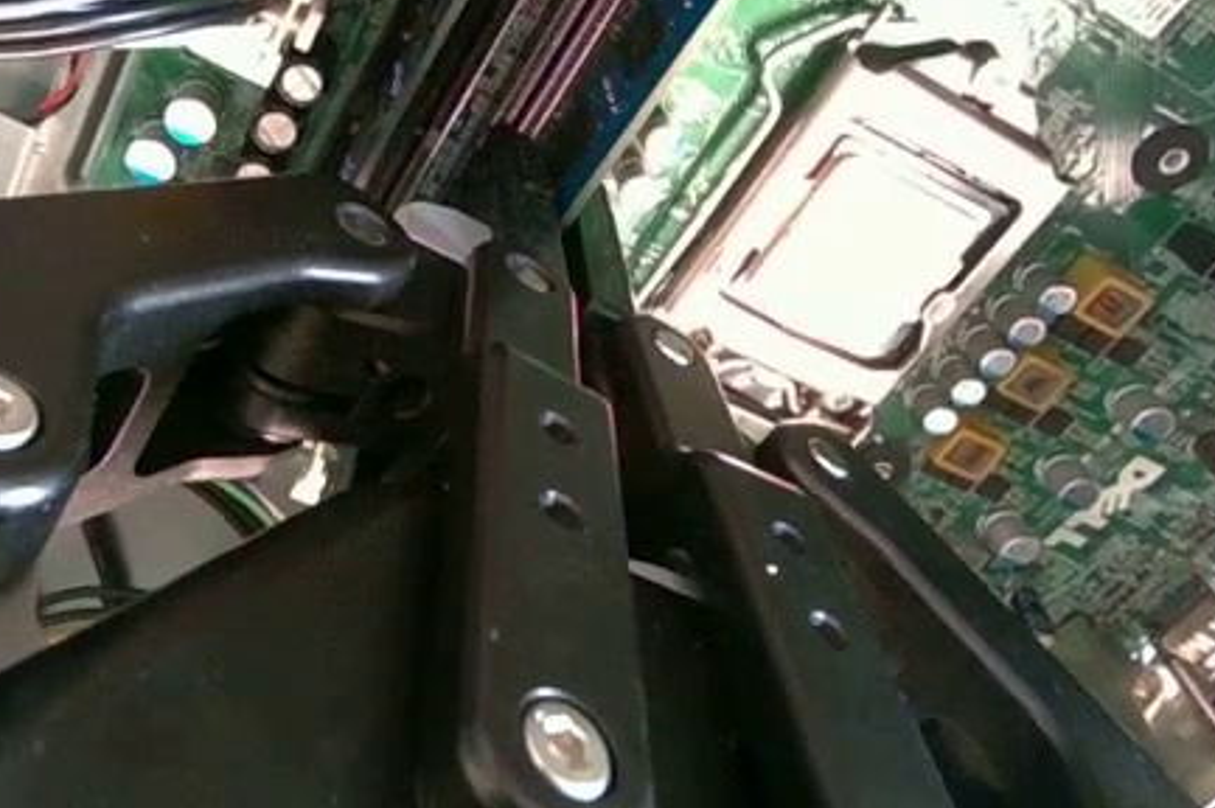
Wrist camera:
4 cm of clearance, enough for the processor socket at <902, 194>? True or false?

false

